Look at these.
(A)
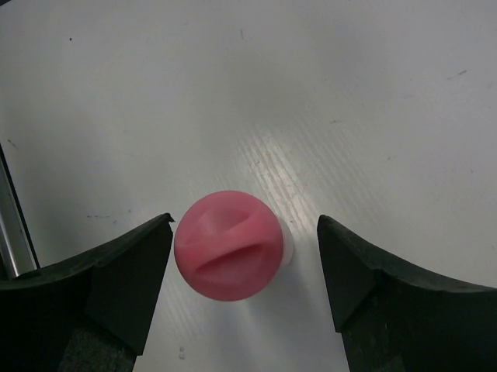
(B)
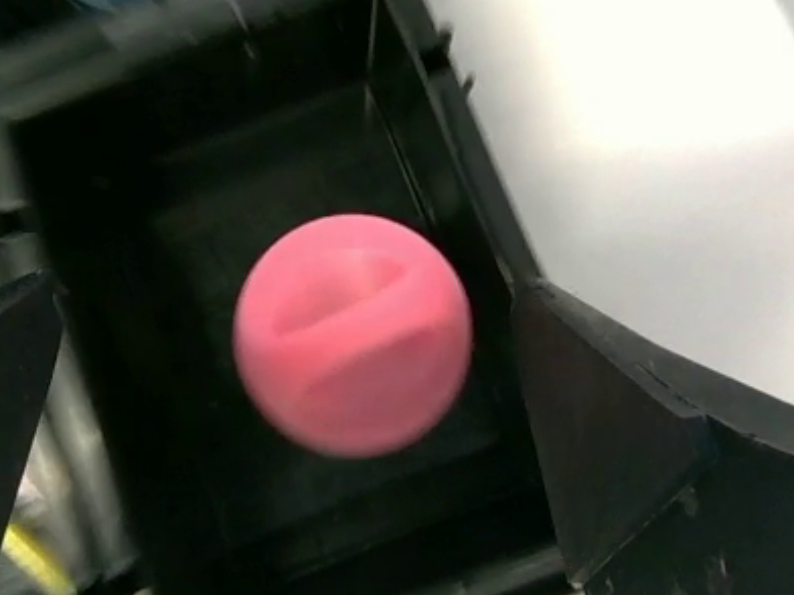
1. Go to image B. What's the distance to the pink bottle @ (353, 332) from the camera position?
approximately 5 inches
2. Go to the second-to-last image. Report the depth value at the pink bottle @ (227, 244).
approximately 4 inches
